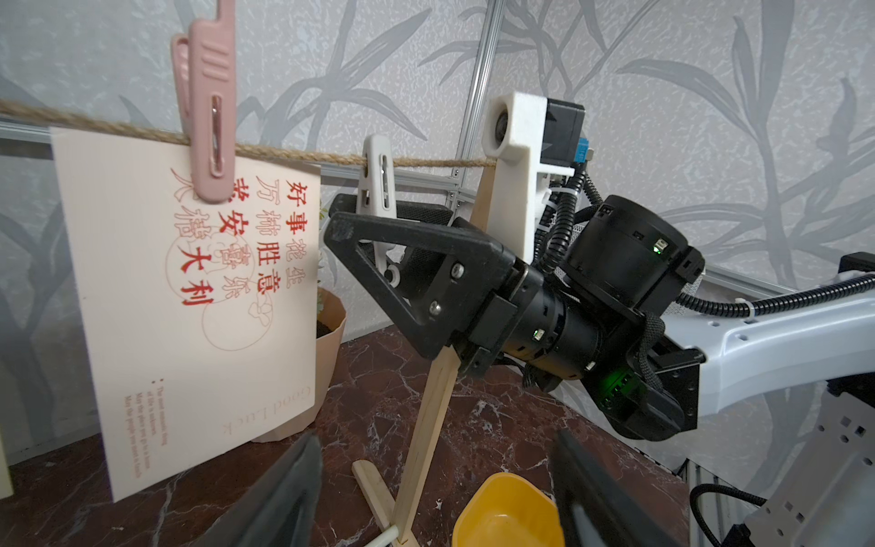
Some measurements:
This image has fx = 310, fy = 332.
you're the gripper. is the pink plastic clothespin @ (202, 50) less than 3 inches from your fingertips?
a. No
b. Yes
a. No
